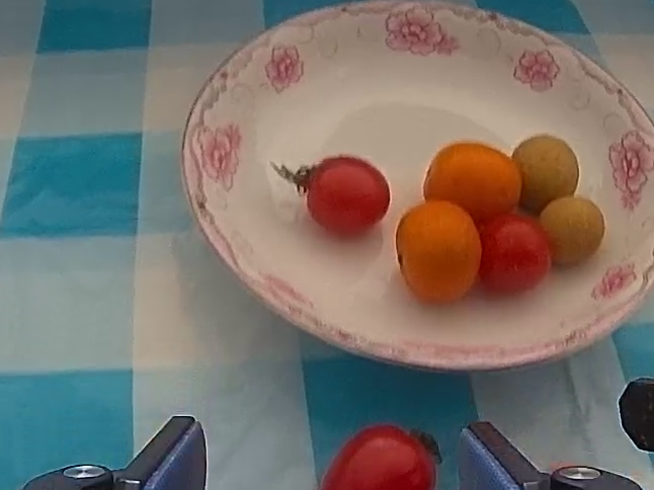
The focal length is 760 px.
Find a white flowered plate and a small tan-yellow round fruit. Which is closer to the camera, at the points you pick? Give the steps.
White flowered plate: at (387, 83), depth: about 31.9 cm
Small tan-yellow round fruit: at (572, 225), depth: about 25.6 cm
Comparison: 25.6 < 31.9
Closer to the camera: small tan-yellow round fruit
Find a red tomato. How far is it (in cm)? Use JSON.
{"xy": [381, 476], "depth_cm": 20.2}
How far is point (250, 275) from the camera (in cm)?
22.7
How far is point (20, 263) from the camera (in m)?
0.262
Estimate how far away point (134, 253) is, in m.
0.270
